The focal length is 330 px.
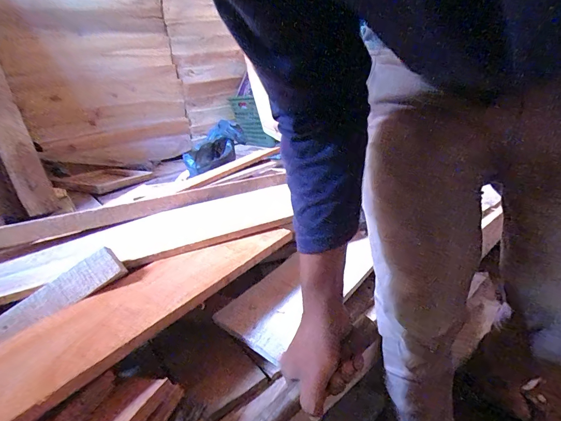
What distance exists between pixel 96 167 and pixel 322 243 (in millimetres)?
1816

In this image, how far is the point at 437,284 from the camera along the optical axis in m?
0.462

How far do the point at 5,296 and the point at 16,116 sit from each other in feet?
3.458

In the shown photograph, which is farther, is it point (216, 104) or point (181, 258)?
point (216, 104)

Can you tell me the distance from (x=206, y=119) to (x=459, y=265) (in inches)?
66.88

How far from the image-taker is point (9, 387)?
313mm

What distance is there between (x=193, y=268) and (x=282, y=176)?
15.34 inches

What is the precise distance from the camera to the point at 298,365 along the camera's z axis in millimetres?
365

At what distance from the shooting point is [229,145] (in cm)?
113.3

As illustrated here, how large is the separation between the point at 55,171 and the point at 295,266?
1390 millimetres

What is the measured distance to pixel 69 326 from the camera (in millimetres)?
384

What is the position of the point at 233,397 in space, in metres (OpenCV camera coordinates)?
(-0.059, 0.231, 0.412)

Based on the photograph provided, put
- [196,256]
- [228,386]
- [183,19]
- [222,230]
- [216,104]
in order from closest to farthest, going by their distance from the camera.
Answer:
[228,386] → [196,256] → [222,230] → [183,19] → [216,104]

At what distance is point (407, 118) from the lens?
1.413 feet

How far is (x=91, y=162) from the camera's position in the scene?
72.23 inches

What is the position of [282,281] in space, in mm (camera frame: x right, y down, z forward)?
(3, 119, 561)

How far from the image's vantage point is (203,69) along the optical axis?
5.773 feet

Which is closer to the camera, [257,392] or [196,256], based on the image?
[257,392]

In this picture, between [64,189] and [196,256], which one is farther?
[64,189]

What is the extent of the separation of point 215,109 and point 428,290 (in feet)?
5.626

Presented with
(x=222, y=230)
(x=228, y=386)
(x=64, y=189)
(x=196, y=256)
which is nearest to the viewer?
(x=228, y=386)

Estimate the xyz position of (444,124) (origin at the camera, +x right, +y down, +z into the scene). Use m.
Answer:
(0.207, -0.109, 0.425)

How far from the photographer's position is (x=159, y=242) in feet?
2.137
